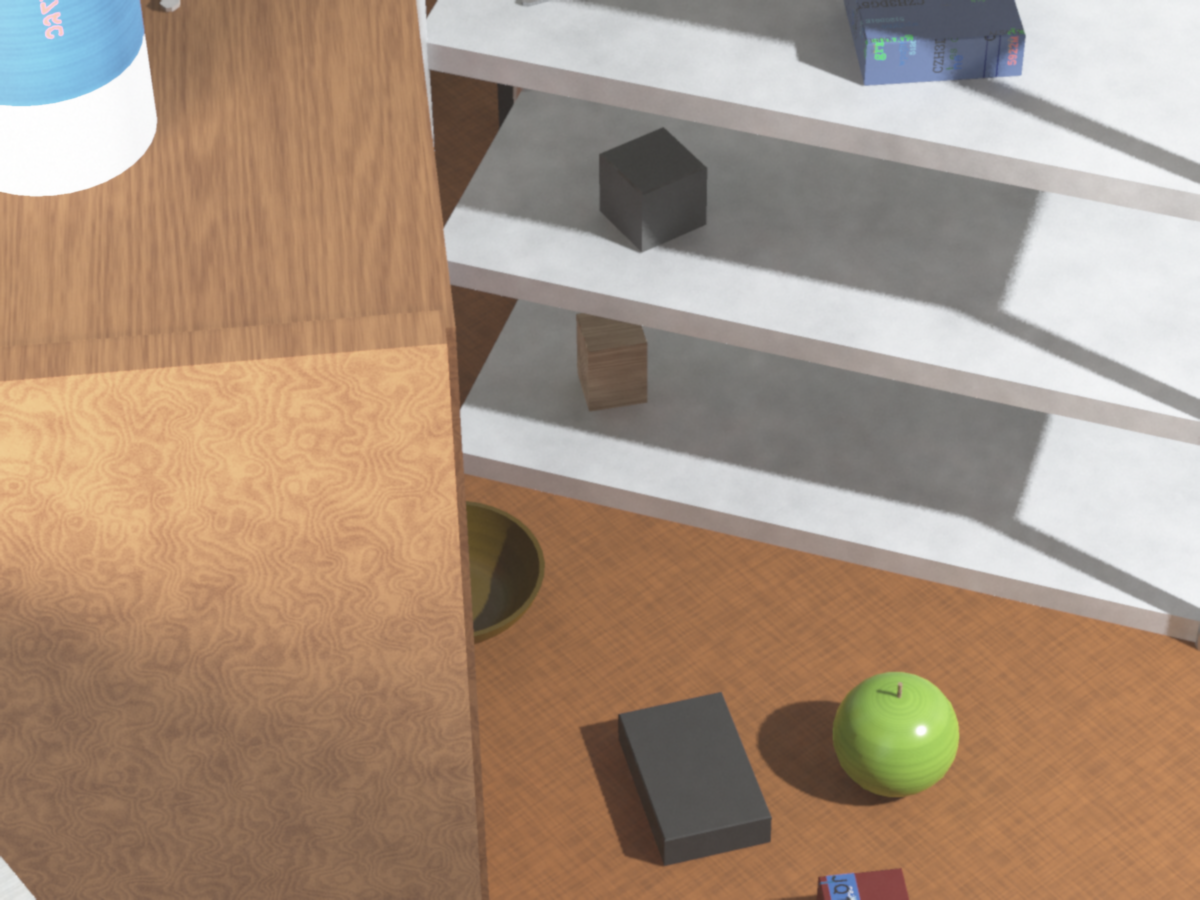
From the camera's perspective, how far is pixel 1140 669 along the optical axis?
5.587 ft

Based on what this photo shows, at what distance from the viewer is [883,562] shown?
1755 mm

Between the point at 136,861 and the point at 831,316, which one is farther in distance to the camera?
the point at 831,316

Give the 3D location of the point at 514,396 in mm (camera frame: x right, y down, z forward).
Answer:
(-52, -33, 1841)

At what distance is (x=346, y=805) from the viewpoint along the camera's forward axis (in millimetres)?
1188

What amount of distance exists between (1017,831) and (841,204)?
14.65 inches

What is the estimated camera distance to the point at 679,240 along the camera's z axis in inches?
67.38

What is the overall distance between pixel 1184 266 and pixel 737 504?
292 mm

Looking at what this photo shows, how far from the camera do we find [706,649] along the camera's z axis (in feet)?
5.633

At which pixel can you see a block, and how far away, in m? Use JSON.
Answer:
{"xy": [611, 362], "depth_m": 1.805}

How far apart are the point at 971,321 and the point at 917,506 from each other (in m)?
0.153

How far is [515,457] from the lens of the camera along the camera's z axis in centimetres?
180.4

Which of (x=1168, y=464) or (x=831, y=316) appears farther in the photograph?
(x=1168, y=464)

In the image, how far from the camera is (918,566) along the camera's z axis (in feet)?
5.734

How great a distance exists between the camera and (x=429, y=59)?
1.603 m

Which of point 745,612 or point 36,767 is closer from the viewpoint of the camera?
point 36,767

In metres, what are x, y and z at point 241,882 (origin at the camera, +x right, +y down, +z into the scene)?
(-0.144, 0.174, 1.214)

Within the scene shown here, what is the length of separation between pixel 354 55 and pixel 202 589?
0.689ft
